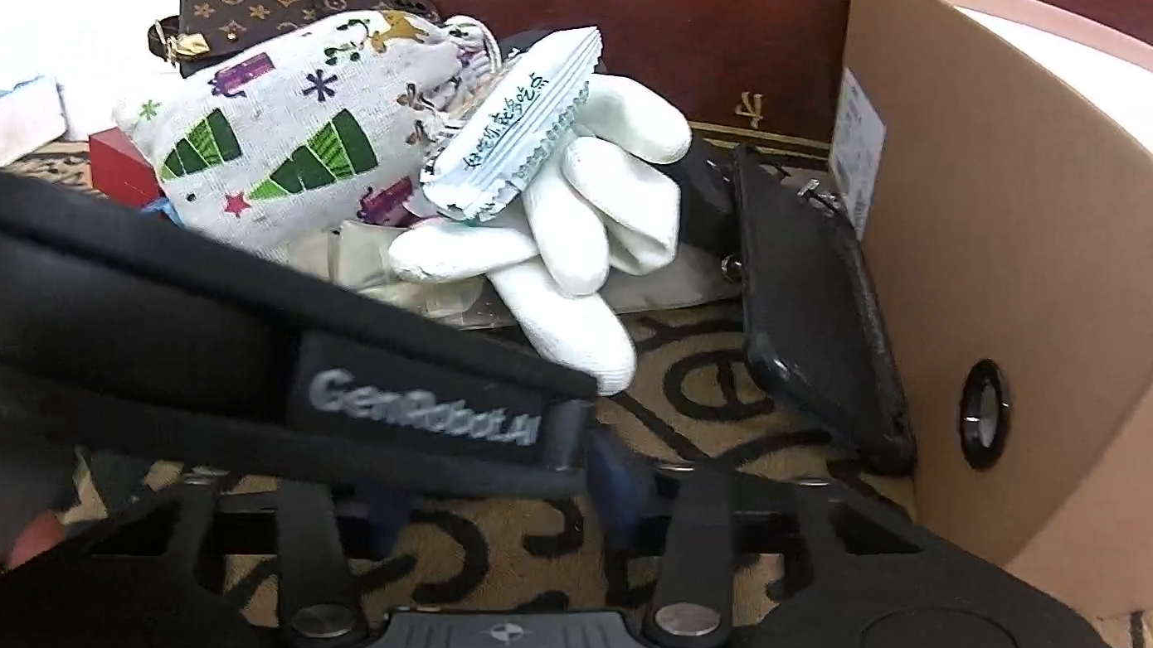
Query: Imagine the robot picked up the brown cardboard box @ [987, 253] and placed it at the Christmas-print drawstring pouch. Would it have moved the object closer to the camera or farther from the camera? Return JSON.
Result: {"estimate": "farther"}
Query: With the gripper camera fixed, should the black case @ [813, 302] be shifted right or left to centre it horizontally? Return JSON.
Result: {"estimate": "left"}
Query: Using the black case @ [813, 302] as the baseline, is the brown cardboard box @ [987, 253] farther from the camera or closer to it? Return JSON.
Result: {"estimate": "closer"}
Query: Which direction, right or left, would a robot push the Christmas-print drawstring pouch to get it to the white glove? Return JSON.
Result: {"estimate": "right"}
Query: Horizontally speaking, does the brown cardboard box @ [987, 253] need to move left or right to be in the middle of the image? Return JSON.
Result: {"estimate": "left"}
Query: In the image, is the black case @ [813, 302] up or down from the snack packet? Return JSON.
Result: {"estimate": "down"}
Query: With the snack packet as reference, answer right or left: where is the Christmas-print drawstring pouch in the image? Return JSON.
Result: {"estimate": "left"}
